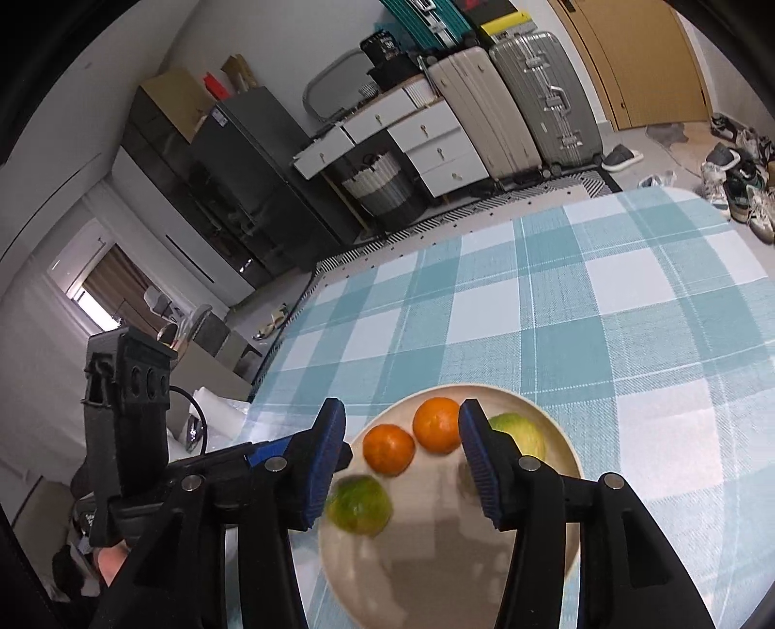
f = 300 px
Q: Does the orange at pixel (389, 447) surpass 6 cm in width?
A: No
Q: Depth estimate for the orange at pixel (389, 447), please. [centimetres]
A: 22 cm, roughly.
